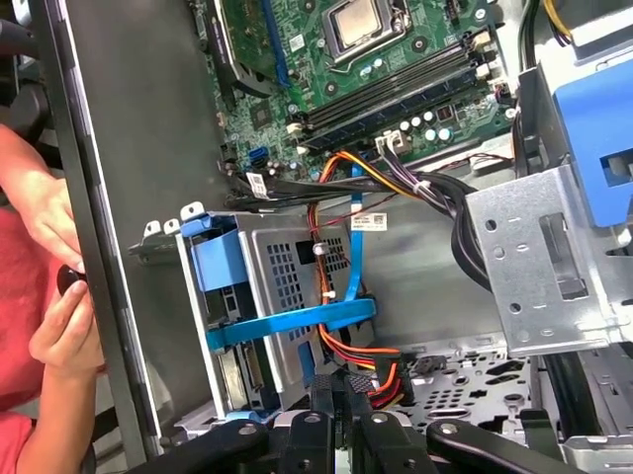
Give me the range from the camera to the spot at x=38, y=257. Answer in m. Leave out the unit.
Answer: 0.661
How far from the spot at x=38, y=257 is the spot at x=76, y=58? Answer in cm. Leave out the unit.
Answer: 54.4
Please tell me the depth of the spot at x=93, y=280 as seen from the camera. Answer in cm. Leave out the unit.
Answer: 23.5
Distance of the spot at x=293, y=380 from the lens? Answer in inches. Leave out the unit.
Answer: 8.7
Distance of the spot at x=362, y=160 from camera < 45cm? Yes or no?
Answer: Yes.
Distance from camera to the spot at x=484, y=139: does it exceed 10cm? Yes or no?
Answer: Yes.
